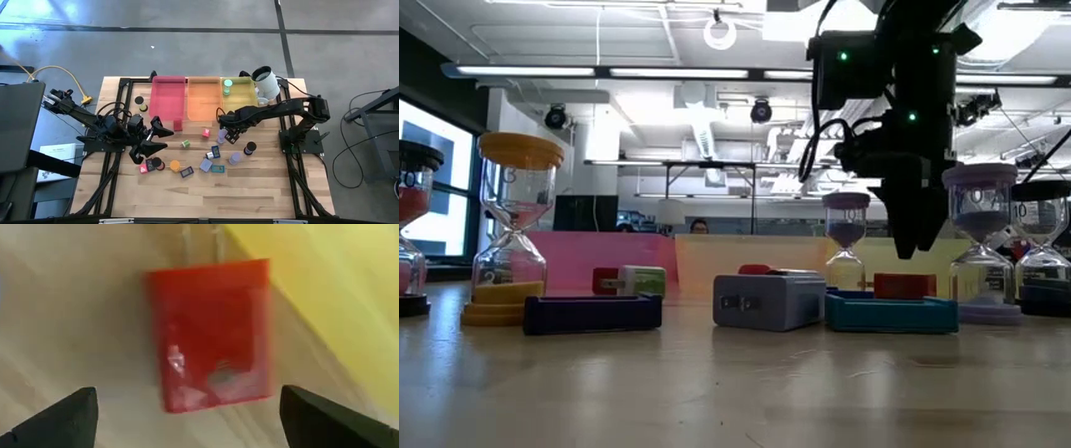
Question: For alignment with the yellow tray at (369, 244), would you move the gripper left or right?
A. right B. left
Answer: A. right

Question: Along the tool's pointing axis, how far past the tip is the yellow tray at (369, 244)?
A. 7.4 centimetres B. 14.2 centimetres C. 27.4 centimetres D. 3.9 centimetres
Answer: A. 7.4 centimetres

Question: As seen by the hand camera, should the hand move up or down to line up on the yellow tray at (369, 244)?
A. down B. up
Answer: B. up

